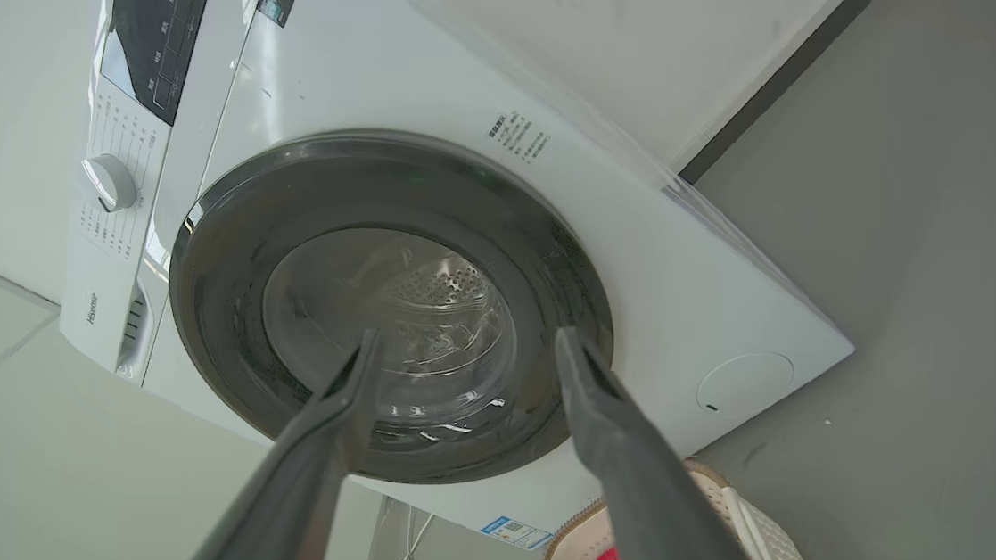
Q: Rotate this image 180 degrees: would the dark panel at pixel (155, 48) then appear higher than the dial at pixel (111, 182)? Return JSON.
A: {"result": "no"}
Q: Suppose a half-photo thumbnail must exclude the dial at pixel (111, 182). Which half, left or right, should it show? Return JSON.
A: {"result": "right"}
